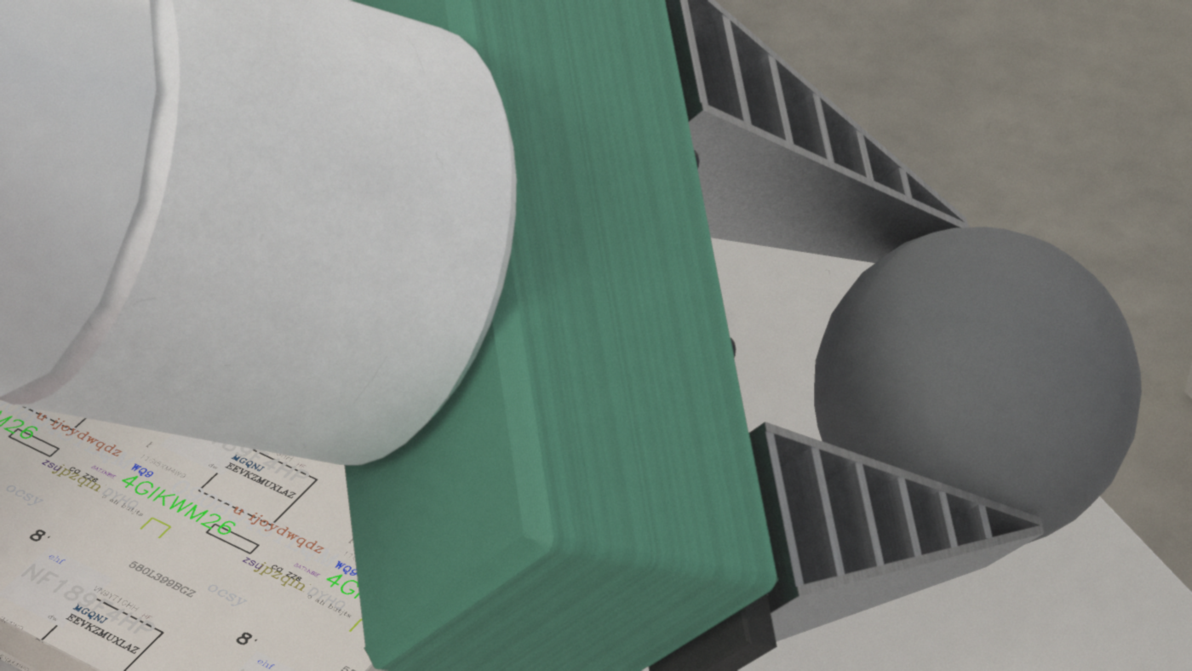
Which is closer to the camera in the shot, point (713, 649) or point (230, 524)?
point (713, 649)

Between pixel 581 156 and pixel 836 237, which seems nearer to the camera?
pixel 581 156

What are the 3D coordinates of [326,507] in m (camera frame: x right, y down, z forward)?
(-0.076, 0.049, 0.776)

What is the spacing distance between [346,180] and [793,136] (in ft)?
0.415

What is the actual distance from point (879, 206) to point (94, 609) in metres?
0.339

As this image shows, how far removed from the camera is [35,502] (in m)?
0.772

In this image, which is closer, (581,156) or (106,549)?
(581,156)

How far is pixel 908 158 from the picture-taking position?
7.974ft

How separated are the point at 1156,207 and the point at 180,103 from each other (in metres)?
2.113

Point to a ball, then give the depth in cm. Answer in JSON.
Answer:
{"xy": [983, 371], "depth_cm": 45.2}

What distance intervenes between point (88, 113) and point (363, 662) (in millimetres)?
404

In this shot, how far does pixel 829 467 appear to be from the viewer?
1.404 feet

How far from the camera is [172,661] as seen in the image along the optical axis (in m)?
0.729

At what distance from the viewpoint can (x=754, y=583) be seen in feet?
1.278

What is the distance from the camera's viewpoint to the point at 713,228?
0.474 meters

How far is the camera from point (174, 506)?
77.3cm

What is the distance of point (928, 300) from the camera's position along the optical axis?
45.8 cm

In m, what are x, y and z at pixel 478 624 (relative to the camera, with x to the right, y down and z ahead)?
(-0.017, 0.041, 0.387)
